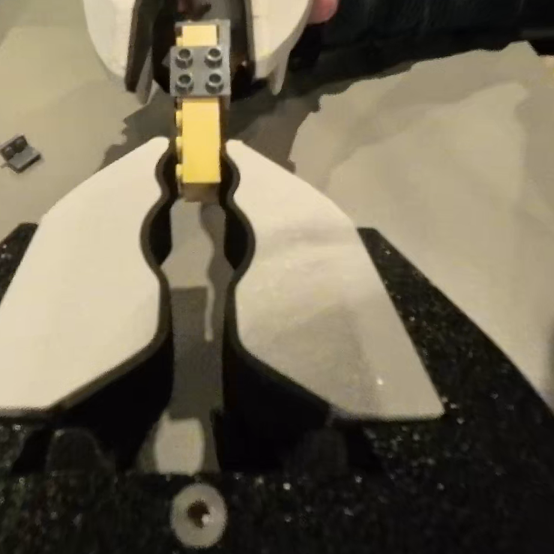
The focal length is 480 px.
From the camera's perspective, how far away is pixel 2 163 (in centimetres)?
24.6

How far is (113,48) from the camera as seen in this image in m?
0.118

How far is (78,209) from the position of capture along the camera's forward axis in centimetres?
9.3

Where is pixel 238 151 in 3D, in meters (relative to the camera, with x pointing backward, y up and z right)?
(-0.115, 0.032, -0.010)

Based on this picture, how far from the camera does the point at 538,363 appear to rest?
186 millimetres

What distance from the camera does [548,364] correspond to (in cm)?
18.7

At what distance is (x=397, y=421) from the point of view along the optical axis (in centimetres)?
7.2

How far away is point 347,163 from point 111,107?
146 millimetres

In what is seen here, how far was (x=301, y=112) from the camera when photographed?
262 mm

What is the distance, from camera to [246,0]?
0.119 m

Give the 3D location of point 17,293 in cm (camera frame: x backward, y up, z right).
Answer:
(-7.6, -0.2, -4.3)

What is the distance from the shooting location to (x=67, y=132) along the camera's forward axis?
259 mm

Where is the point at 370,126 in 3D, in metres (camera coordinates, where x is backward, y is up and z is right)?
(-0.253, 0.081, 0.047)
